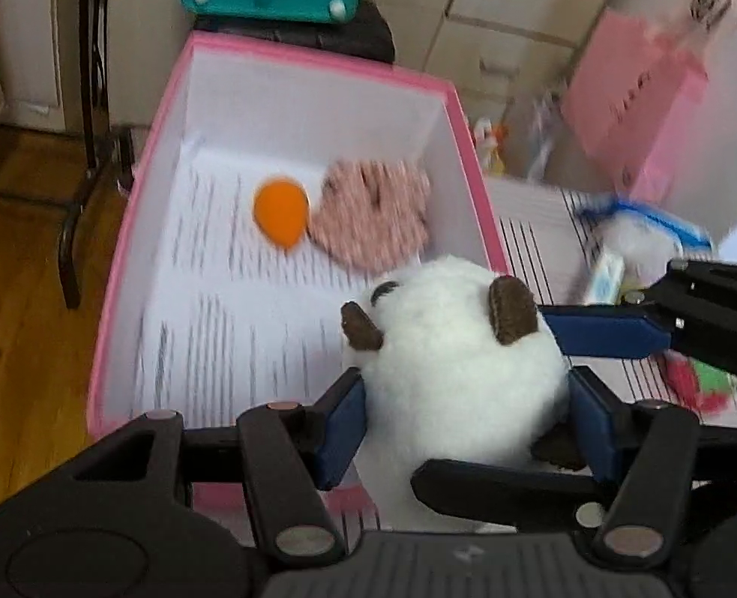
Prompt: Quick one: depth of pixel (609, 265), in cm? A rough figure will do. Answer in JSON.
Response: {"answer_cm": 44}

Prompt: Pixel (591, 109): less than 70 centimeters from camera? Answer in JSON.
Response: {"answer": false}

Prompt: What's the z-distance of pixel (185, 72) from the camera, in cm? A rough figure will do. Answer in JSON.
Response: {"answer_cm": 35}

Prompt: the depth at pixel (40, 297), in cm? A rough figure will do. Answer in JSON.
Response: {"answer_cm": 105}

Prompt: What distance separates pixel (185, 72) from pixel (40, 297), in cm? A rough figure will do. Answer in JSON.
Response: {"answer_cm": 92}

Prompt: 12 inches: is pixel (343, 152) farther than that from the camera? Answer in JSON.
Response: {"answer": true}

